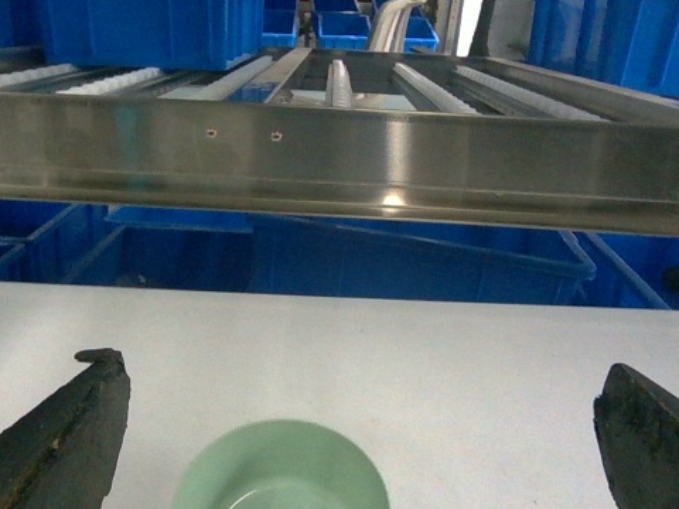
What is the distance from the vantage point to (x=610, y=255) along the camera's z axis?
87.4 centimetres

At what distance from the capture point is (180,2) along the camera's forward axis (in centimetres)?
89.5

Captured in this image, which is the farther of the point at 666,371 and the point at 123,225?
the point at 123,225

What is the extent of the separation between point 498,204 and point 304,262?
33.6 centimetres

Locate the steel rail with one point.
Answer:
[303, 157]

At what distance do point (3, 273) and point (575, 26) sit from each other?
3.854 feet

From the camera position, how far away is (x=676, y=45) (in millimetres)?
953

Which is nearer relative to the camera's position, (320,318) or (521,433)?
(521,433)

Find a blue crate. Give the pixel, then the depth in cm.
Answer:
(142, 16), 90.4 cm

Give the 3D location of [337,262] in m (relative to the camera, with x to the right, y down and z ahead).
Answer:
(-0.003, 0.011, 0.792)

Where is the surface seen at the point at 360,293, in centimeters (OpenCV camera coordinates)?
(2.8, 5.5, 80.3)

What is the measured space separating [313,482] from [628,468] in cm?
30.1

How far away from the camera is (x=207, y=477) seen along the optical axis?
332 millimetres

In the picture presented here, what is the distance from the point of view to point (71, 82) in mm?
869

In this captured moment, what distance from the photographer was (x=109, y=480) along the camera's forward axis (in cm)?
9.0

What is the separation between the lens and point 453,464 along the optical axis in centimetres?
39.4

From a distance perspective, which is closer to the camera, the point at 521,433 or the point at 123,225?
the point at 521,433

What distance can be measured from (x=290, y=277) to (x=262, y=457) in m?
0.466

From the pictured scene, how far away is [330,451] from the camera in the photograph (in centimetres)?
35.5
